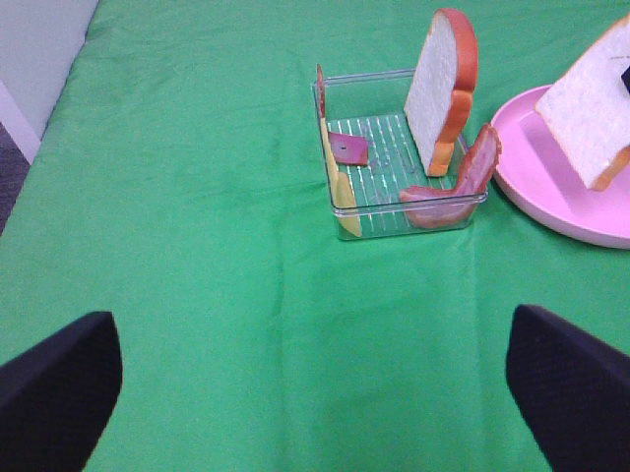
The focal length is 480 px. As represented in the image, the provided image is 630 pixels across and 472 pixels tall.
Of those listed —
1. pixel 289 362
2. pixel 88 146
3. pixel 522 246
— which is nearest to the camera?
pixel 289 362

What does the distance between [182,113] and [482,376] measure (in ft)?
1.39

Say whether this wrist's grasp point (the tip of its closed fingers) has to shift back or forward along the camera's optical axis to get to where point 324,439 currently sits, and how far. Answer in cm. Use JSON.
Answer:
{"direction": "forward", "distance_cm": 21.9}

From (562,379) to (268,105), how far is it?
0.52m

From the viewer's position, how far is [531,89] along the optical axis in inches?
20.40

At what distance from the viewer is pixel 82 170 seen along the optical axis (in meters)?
0.52

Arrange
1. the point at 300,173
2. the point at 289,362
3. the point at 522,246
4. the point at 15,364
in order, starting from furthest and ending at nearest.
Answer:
the point at 300,173 → the point at 522,246 → the point at 289,362 → the point at 15,364

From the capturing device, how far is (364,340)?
0.38m

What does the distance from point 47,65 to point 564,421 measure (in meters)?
0.66

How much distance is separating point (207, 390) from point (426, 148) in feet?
0.97

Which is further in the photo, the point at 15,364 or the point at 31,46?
the point at 31,46

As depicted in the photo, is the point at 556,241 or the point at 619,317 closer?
the point at 619,317

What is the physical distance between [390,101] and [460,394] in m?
0.32

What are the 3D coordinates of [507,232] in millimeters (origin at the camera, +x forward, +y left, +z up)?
(443, -176, -17)

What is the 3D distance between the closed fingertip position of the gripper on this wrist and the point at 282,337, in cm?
27.7

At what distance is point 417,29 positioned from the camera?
66.7 cm

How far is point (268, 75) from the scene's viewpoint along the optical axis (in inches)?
24.29

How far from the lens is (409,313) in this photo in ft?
1.30

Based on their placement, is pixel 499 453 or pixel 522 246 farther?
pixel 522 246

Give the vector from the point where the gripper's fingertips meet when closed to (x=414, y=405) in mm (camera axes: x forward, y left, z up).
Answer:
(230, -73, -106)

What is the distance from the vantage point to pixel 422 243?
44.0cm

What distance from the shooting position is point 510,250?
43.1 centimetres

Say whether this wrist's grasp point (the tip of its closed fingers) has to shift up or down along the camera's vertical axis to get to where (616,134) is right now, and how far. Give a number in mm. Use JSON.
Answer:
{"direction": "up", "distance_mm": 95}

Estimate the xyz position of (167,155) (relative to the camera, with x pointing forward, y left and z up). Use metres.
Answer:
(0.529, 0.158, 0.064)

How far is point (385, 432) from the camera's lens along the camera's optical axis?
1.117 feet

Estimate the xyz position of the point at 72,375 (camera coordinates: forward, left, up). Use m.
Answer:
(0.098, 0.048, -0.032)

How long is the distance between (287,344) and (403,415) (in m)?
0.10
